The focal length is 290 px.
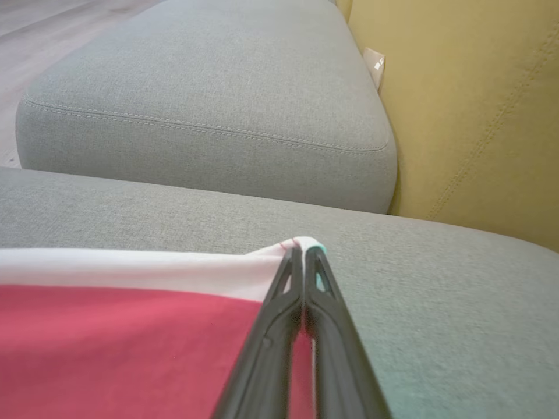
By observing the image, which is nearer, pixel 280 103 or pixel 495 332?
pixel 495 332

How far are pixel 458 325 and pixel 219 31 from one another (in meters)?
0.639

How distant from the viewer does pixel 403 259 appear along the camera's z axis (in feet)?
0.663

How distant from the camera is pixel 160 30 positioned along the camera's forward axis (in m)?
0.565

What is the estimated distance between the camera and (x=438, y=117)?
1.304 feet

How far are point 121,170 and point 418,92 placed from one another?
46.4 centimetres

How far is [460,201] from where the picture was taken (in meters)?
0.371

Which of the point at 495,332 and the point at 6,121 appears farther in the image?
the point at 6,121

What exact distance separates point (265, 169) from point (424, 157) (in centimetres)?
23.5

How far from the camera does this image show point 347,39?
0.748m

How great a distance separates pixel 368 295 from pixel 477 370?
0.070 meters

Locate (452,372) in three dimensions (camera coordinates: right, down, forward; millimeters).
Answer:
(92, 87, 139)

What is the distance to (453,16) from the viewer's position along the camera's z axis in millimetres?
398

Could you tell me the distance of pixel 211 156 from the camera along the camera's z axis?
39.5cm

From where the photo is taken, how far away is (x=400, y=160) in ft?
1.545

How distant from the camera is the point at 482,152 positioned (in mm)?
330

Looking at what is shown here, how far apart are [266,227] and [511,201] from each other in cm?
33.2

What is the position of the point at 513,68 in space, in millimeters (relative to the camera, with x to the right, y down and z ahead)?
(241, -146, 283)

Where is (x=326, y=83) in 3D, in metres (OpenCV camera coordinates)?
(0.080, -0.210, 0.493)

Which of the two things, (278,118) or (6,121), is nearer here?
(278,118)

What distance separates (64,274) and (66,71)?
404 millimetres

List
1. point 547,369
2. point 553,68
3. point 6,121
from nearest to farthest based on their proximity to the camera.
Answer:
1. point 547,369
2. point 553,68
3. point 6,121

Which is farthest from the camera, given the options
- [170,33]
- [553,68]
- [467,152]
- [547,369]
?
[170,33]
